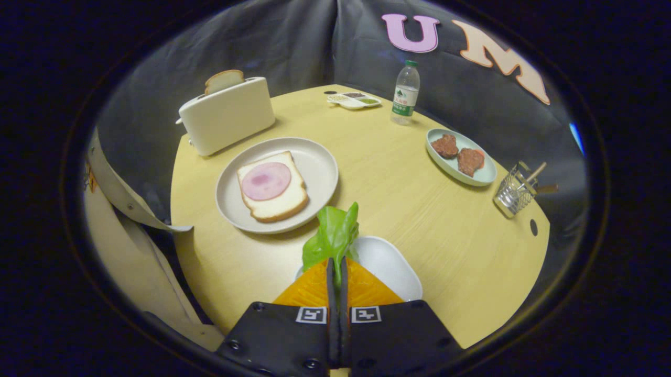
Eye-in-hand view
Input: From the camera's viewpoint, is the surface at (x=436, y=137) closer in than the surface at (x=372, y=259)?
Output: No.
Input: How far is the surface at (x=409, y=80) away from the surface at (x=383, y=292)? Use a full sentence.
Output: Taking depth into account, the surface at (x=409, y=80) and the surface at (x=383, y=292) are 18.7 in apart.
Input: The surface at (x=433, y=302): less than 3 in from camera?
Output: No.
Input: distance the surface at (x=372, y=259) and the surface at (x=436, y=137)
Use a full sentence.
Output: The distance from the surface at (x=372, y=259) to the surface at (x=436, y=137) is 15.2 in.
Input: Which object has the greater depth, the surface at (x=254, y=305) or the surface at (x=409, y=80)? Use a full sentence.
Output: Of the surface at (x=254, y=305) and the surface at (x=409, y=80), the one farther from the camera is the surface at (x=409, y=80).
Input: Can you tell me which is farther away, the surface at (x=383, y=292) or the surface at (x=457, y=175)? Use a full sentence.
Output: For the surface at (x=383, y=292) versus the surface at (x=457, y=175), the deeper object is the surface at (x=457, y=175).
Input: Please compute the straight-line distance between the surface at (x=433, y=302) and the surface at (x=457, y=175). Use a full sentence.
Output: As the crow flies, the surface at (x=433, y=302) to the surface at (x=457, y=175) is 10.6 in.
